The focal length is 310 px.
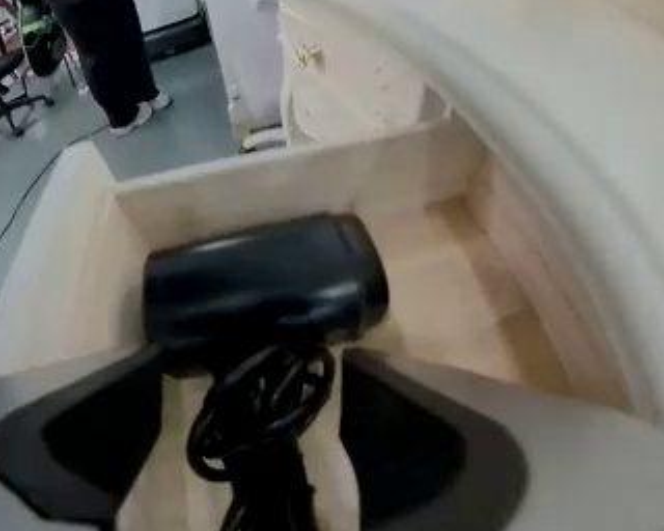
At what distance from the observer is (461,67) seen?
0.15 metres

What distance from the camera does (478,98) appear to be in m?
0.14

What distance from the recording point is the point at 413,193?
23.6 cm

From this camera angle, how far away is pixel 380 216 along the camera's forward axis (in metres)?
0.24

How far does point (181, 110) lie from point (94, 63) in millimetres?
498

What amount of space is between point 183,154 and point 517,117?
50.38 inches

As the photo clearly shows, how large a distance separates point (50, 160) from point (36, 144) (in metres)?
0.28

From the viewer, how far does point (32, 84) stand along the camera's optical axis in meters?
1.37

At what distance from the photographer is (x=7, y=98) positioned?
1.19 meters

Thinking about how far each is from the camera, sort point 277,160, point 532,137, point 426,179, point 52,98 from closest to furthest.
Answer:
point 532,137 < point 277,160 < point 426,179 < point 52,98

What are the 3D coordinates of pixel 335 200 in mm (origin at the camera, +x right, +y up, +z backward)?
(3, 44, -211)

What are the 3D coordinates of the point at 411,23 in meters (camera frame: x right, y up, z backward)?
(0.062, 0.154, -0.173)

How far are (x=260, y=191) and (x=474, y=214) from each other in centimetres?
17.2

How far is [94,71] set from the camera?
86.7 cm

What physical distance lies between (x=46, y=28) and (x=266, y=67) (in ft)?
2.79

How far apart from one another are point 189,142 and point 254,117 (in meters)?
0.31

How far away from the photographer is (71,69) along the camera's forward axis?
147.4 cm

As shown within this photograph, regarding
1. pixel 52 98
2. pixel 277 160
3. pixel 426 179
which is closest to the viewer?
pixel 277 160

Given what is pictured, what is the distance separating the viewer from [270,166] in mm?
175

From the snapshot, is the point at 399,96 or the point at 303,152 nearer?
the point at 303,152

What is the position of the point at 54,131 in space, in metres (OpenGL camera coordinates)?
(-1.528, 0.708, -1.192)

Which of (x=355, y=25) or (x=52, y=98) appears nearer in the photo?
(x=355, y=25)

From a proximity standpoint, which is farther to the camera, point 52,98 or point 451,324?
point 52,98
